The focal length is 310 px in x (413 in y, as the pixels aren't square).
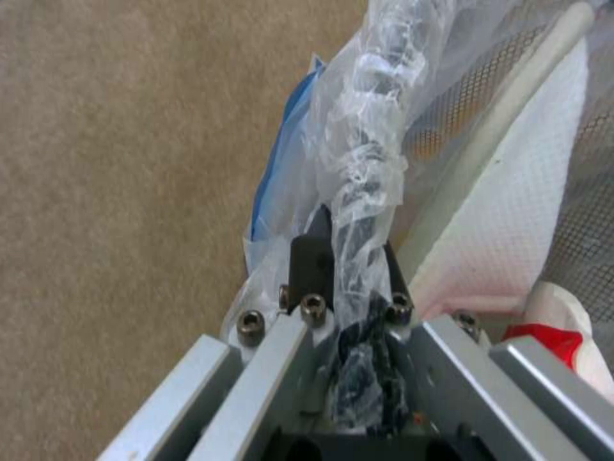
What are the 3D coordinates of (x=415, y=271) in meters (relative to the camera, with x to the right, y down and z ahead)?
(0.050, 0.013, 0.145)

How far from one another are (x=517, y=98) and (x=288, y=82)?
365 millimetres

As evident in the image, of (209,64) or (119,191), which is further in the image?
(209,64)

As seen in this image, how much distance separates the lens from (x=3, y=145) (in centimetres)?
31.3

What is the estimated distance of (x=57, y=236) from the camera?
31.1cm

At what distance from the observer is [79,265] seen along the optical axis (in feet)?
1.02

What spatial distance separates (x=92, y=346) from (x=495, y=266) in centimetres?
34.4

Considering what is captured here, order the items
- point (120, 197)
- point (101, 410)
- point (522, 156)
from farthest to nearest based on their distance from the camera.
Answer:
point (120, 197) > point (101, 410) > point (522, 156)

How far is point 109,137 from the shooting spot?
35.0 cm

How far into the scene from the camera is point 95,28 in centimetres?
37.4

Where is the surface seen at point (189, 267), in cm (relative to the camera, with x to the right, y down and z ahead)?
(-13.2, 2.9, 34.9)

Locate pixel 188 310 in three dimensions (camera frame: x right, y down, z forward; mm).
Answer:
(-129, 64, 339)

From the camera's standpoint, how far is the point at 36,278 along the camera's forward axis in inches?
11.70

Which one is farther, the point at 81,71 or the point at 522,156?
the point at 81,71

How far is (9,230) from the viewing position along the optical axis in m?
0.30

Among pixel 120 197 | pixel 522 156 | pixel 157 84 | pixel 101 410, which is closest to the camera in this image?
pixel 522 156

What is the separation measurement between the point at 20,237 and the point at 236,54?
29.7 cm

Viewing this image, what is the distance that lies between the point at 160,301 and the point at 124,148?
5.51 inches

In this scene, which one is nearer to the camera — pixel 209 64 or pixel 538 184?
pixel 538 184

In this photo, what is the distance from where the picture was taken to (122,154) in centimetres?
35.1

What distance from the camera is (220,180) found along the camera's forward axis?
1.263 feet

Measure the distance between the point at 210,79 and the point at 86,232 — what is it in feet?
0.68

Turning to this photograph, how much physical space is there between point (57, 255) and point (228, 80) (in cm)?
25.2
